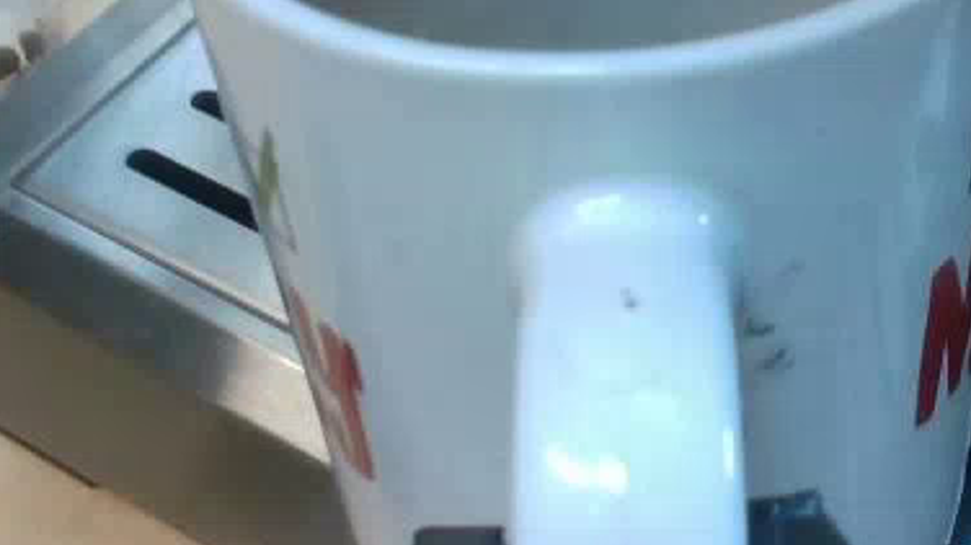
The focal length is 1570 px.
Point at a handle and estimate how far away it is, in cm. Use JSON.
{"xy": [626, 528], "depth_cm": 10.2}
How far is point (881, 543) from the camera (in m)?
0.171
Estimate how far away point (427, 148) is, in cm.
12.5
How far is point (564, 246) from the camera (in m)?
0.120
